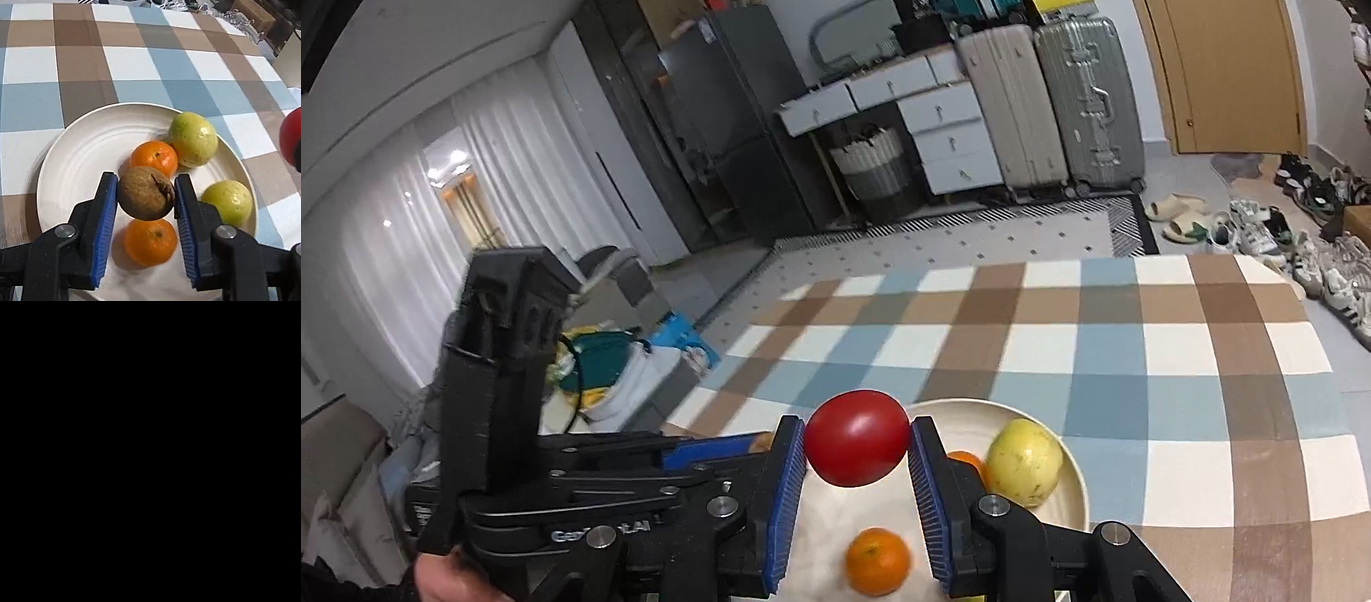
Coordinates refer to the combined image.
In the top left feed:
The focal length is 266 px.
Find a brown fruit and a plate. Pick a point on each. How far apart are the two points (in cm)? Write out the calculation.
Brown fruit: pixel (147, 193), depth ≈ 11.4 cm
Plate: pixel (75, 170), depth ≈ 22.3 cm
Difference across the image ≈ 6.3 cm
Depth difference = 22.3 - 11.4 = 10.9 cm
Total distance = sqrt(difference across the image^2 + depth difference^2) = sqrt(6.3^2 + 10.9^2) = 12.6 cm
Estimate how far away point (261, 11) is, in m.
1.428
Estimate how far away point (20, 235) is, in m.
0.179
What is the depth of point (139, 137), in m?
0.264
